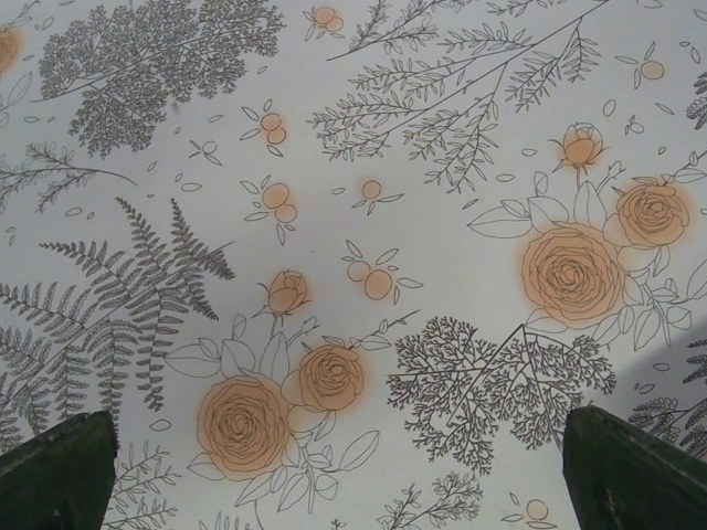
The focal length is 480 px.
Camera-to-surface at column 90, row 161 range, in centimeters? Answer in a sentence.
The estimated depth of the surface at column 90, row 161 from the camera is 22.6 cm.
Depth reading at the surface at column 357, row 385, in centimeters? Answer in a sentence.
The picture puts the surface at column 357, row 385 at a depth of 19.3 cm.
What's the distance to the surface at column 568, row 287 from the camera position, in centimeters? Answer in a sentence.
The surface at column 568, row 287 appears at a camera distance of 19.5 cm.
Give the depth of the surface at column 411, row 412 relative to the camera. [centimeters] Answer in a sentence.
The z-distance from the camera to the surface at column 411, row 412 is 18.9 cm.
